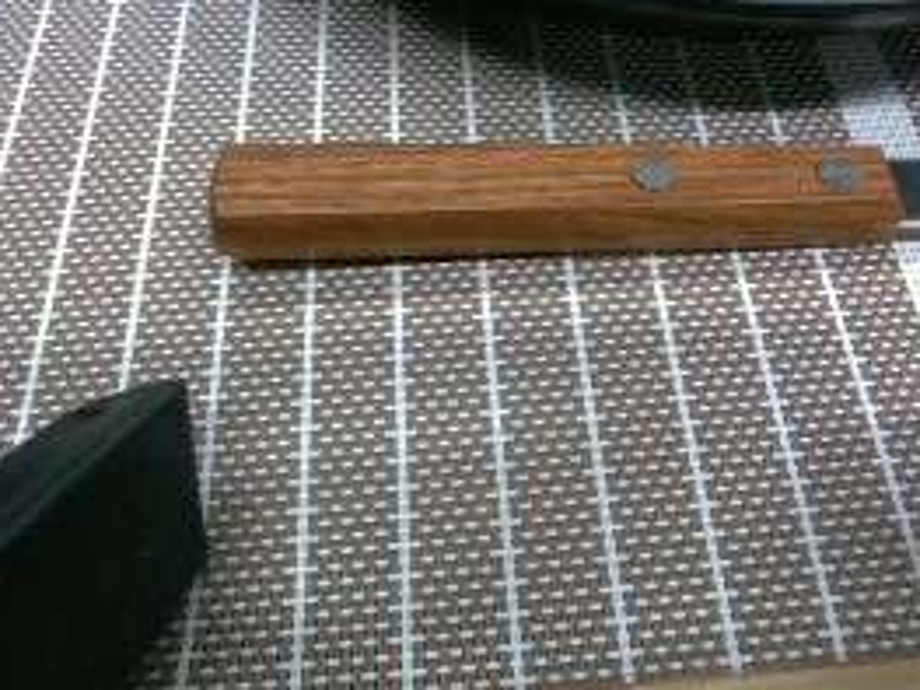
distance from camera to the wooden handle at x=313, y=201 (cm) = 10.4
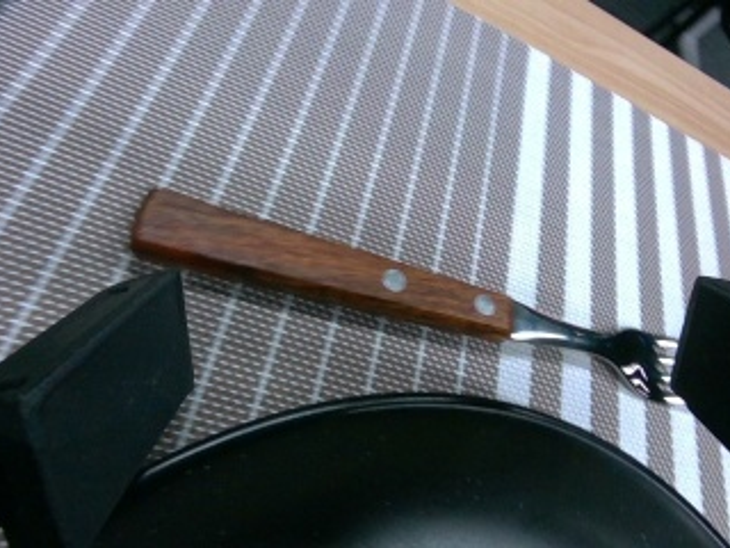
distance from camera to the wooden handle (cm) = 11.4
